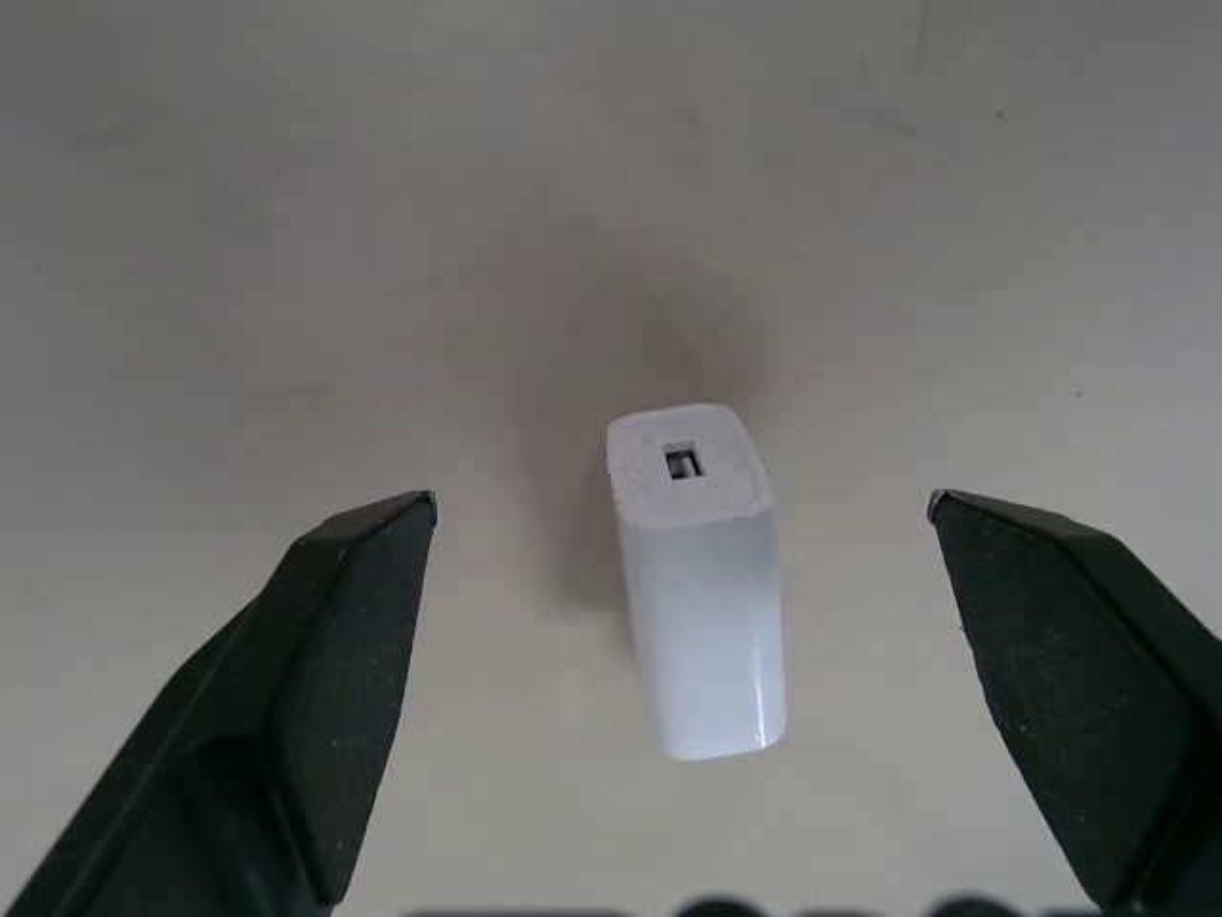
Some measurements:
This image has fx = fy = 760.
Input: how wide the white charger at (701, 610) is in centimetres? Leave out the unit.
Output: 2.2
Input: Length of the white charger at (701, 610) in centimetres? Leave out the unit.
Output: 5.7
